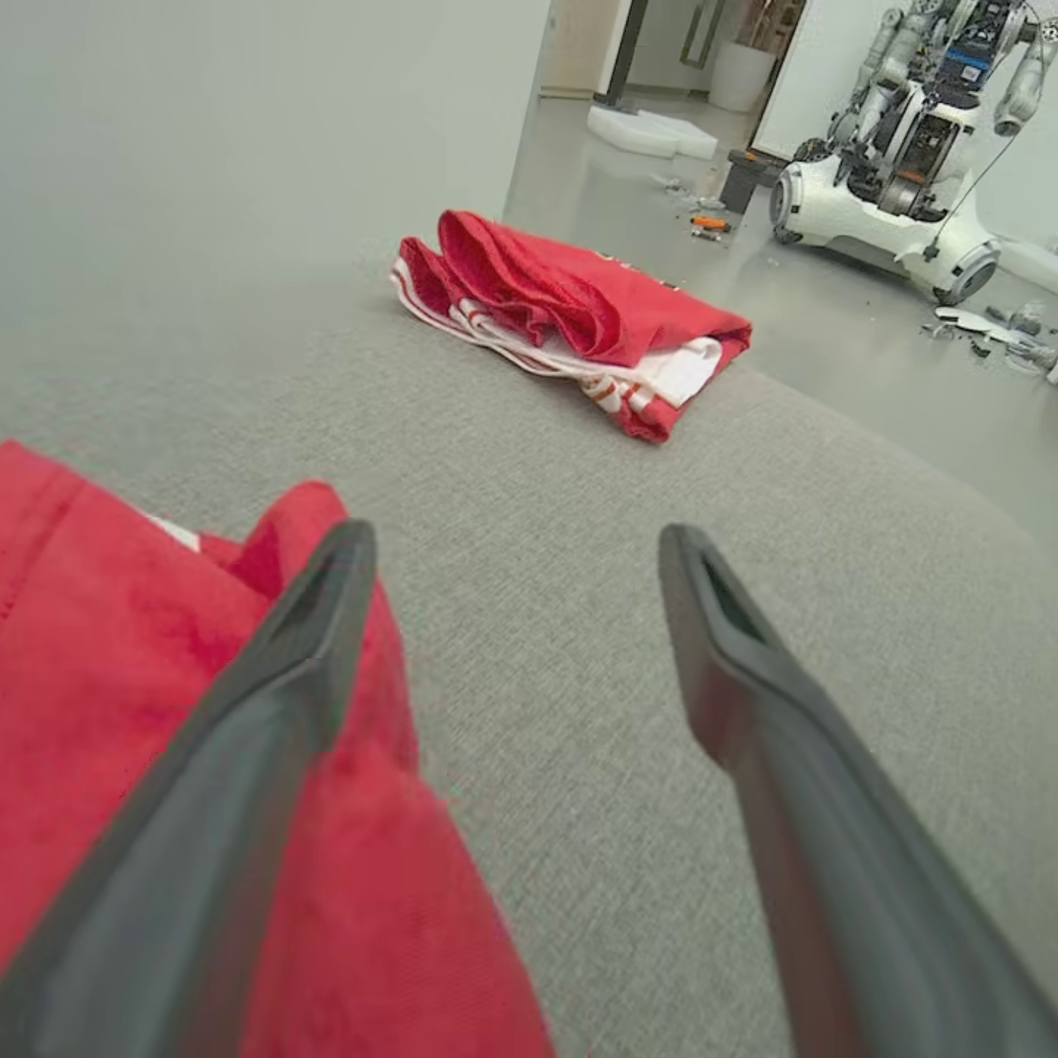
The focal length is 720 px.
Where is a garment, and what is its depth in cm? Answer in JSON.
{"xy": [529, 296], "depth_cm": 38.7}
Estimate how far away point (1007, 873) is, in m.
0.232
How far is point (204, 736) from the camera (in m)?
0.068
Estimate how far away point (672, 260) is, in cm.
196.6
